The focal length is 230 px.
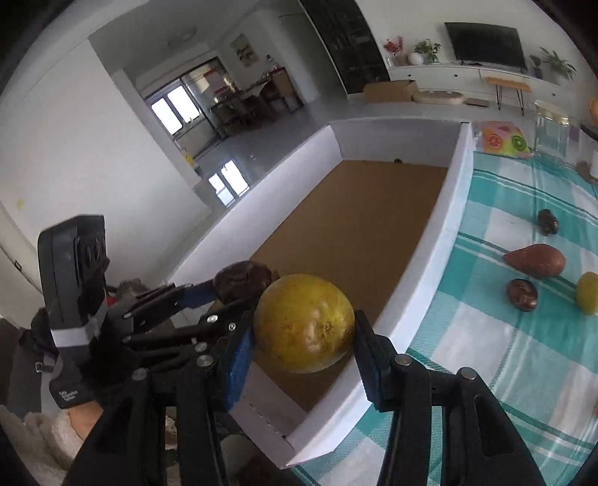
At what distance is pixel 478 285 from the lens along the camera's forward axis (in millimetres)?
206

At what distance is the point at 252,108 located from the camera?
3.45 meters

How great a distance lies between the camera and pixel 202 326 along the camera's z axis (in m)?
0.12

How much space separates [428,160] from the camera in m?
0.35

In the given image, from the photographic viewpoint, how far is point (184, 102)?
3.63 metres

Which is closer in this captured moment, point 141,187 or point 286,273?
point 286,273

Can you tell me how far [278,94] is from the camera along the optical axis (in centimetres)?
319.3

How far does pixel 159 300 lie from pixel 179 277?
173 mm

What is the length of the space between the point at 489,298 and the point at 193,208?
203.9 centimetres

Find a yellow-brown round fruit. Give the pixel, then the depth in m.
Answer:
(305,323), 0.091 m

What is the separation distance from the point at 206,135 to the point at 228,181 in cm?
283.0

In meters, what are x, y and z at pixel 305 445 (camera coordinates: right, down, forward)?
(0.002, 0.116, 0.107)

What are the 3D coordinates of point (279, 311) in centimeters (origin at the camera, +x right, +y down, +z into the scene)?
(-0.9, 2.2, 9.4)

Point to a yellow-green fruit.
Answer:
(588, 297)

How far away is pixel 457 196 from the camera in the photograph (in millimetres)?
190

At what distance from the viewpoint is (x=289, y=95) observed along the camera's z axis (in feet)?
10.70

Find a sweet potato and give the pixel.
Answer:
(536, 260)

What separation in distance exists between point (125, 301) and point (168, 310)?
4.7 cm

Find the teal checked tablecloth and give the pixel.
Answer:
(523, 366)

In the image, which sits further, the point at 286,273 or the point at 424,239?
the point at 286,273

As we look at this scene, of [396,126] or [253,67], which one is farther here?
[253,67]
